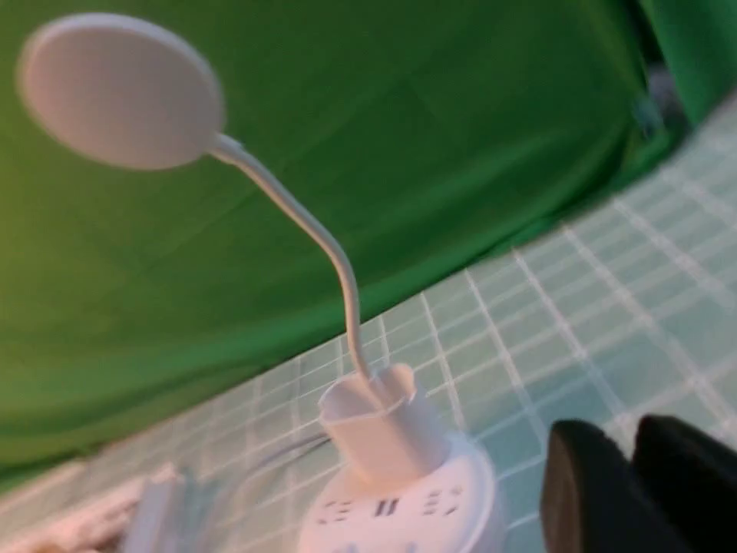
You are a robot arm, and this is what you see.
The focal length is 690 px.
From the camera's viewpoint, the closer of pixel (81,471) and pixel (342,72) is pixel (342,72).
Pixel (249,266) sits 0.70 m from the camera.
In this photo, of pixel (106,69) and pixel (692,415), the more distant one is pixel (692,415).
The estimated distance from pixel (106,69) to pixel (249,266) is 0.41 m.
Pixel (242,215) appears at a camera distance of 0.67 m.
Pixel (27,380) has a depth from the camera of 0.72 m.
